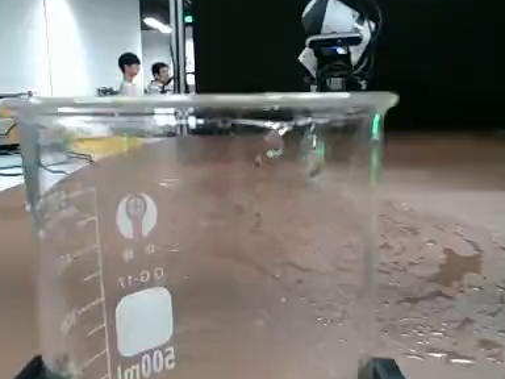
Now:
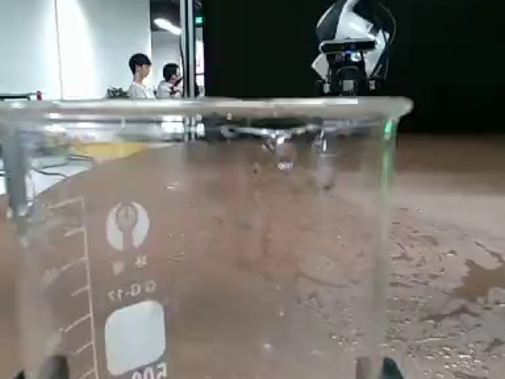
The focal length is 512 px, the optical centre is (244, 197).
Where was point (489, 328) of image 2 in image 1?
[462, 309]
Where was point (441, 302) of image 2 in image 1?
[418, 286]
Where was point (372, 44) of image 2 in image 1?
[358, 38]
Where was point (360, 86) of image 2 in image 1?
[348, 82]
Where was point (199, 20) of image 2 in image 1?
[188, 19]
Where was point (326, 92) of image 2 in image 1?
[315, 89]
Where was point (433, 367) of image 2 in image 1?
[407, 343]
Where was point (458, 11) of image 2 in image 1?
[444, 9]
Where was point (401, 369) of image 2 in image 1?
[378, 346]
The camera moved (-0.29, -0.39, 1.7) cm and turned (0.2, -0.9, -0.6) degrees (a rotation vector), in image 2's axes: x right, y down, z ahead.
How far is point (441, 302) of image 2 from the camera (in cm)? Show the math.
Match in image 1: (418, 286)
Lens distortion: small
Without the rotation = (418, 286) rotated by (-0.2, 0.9, 0.6) degrees = (426, 290)
Parallax in x = 426 - 441 = -15 px
Pixels from centre = 426 - 244 = 182 px
Depth = (focal length × move right - pixels from centre × move ahead) / parallax = (512 × (-0.29) - 182 × 1.7) / (-15) = (-148.48 - 309.4) / (-15) = -457.88 / (-15) = 30.5 cm
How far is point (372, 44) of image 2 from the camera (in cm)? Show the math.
Match in image 1: (358, 38)
Lens distortion: small
Without the rotation = (358, 38) rotated by (-0.2, 0.9, 0.6) degrees = (368, 41)
Parallax in x = 368 - 372 = -4 px, too small to triangulate
Depth ≈ 101.7 cm
